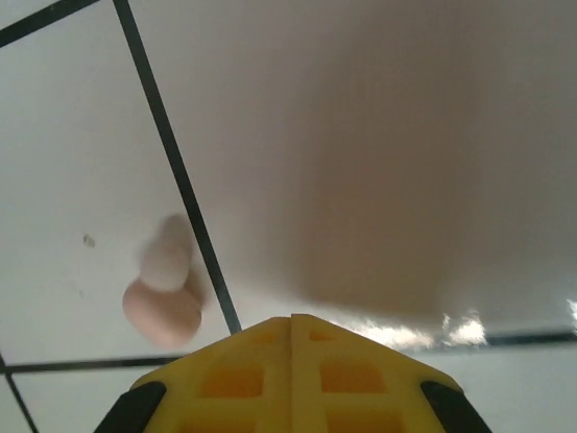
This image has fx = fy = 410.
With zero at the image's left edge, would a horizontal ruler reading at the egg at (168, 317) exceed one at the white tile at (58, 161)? yes
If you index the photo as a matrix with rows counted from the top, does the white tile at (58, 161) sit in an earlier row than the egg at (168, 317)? yes
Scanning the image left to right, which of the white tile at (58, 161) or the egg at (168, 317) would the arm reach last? the egg
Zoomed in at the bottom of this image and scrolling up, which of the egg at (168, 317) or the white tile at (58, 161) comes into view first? the egg
